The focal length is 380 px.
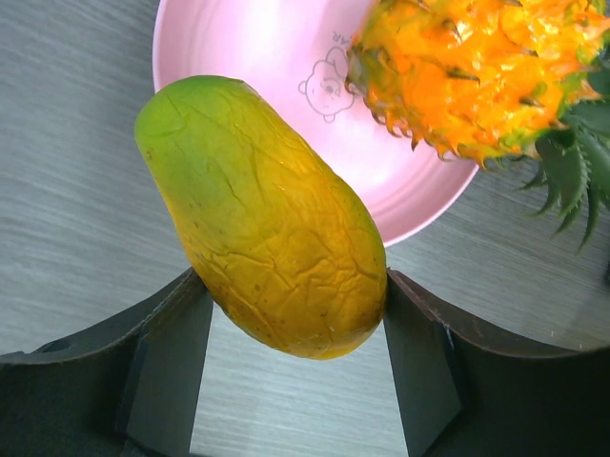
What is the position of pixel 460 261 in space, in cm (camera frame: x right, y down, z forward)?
(11.5, 2.3, 27.6)

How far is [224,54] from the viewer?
20.7 centimetres

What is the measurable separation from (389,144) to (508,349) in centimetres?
18.8

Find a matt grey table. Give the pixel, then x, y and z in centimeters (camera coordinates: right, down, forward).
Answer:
(67, 190), at (-13.9, -2.3, 21.5)

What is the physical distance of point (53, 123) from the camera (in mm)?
206

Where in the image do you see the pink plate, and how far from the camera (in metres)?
[256,56], 0.214 metres

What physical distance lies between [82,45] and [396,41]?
16.7 cm

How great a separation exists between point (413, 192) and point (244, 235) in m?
0.160

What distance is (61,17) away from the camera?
196mm

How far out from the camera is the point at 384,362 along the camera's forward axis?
0.932ft

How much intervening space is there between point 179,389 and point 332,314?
0.049 metres

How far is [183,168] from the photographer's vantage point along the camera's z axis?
0.358 feet

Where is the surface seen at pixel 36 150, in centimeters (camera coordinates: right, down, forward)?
(-15.1, -4.5, 20.8)

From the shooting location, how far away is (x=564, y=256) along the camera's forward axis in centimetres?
29.2

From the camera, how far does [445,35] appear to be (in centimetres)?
14.0

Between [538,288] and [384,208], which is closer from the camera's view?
[384,208]

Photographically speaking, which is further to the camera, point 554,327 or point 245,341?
point 554,327

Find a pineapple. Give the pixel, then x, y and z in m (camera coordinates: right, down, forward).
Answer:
[466, 67], at (0.062, -0.063, 0.144)

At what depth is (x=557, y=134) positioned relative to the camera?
16.8 cm

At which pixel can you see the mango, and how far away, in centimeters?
[256, 210], 10.8 centimeters

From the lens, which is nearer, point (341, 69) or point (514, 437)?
point (514, 437)
